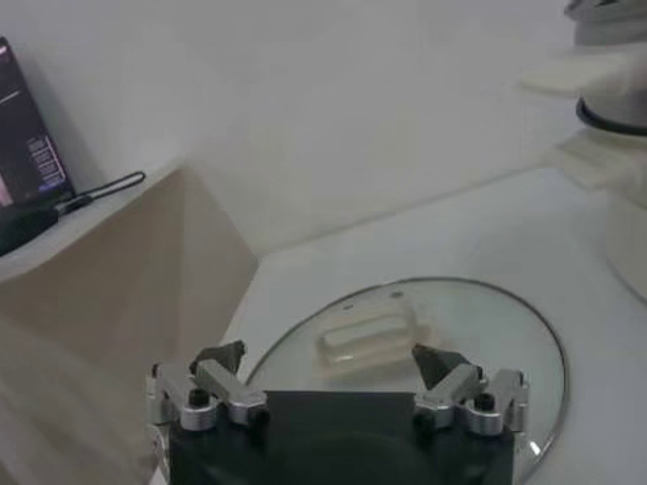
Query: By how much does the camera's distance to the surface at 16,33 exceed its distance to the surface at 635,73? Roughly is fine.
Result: around 0.41m
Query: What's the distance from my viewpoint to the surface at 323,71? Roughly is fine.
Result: around 0.61m
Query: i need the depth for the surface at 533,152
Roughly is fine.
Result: around 0.61m
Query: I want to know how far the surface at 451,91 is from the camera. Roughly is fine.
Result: around 0.60m
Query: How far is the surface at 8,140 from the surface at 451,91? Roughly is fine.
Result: around 0.69m
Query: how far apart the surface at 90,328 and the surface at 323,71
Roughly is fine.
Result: around 0.67m
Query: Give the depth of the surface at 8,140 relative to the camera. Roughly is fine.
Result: around 0.68m
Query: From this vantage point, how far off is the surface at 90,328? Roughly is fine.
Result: around 0.86m
